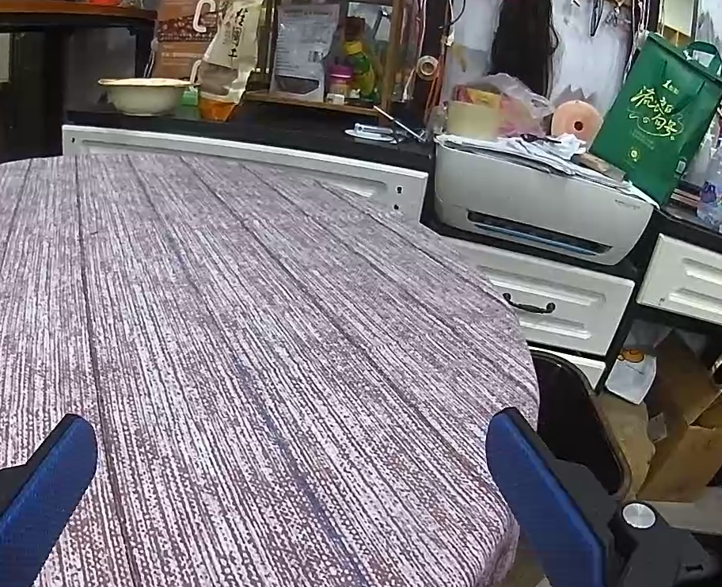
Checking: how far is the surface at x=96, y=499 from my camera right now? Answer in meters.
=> 0.170 m
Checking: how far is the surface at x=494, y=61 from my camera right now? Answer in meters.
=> 1.043 m
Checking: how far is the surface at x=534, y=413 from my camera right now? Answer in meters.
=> 0.285 m
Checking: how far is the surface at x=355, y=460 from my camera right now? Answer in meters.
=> 0.227 m
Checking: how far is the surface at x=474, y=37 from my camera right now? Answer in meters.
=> 1.037 m
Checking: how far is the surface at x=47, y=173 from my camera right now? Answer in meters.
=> 0.549 m
